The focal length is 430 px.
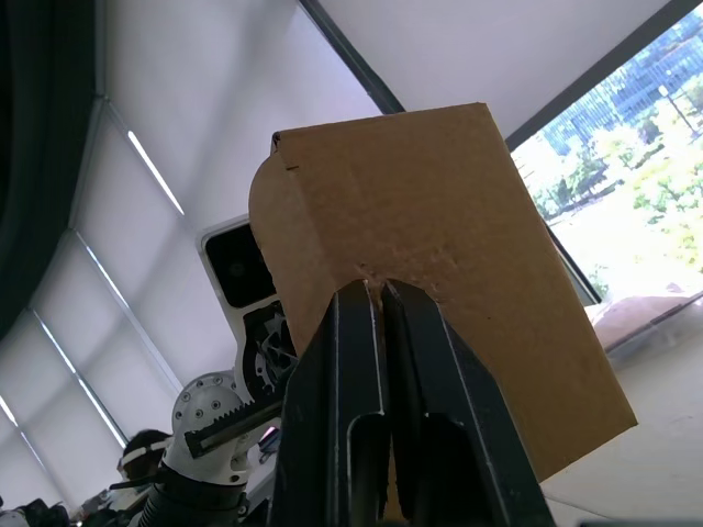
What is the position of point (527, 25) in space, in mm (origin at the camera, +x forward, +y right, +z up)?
(817, 339, 454)

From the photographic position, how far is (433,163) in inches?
4.91

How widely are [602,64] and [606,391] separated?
33.81 inches

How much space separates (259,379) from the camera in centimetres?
22.6

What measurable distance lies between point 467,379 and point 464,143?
0.09 m

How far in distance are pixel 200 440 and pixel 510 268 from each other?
140 mm

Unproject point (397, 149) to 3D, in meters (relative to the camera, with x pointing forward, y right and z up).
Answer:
(0.123, 0.013, 0.032)

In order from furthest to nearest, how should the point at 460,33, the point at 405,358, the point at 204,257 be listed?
the point at 460,33, the point at 204,257, the point at 405,358

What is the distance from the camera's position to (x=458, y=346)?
0.07m

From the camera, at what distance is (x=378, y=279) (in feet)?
0.35

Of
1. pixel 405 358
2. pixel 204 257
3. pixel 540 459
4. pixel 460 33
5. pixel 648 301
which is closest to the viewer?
pixel 405 358

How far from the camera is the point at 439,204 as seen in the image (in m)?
0.12

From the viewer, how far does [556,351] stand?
11.6 cm

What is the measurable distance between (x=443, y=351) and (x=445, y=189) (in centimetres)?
6.4

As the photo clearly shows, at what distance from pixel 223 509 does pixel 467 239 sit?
0.27 metres

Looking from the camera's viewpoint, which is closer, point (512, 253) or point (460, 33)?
point (512, 253)

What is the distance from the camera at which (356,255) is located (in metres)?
0.11

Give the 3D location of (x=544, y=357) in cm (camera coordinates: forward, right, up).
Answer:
(11.4, 5.1, -2.6)

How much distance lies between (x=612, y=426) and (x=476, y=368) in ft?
0.24

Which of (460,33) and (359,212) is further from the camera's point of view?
(460,33)

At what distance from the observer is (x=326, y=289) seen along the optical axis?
0.11 m

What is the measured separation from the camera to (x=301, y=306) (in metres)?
0.12

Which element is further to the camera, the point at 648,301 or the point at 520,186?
the point at 648,301
